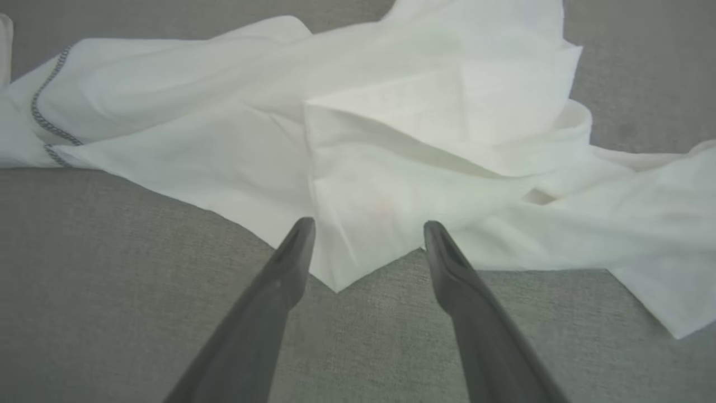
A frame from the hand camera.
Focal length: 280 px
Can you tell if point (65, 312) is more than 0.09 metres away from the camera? yep
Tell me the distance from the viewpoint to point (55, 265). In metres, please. 0.162
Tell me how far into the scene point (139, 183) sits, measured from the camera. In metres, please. 0.171
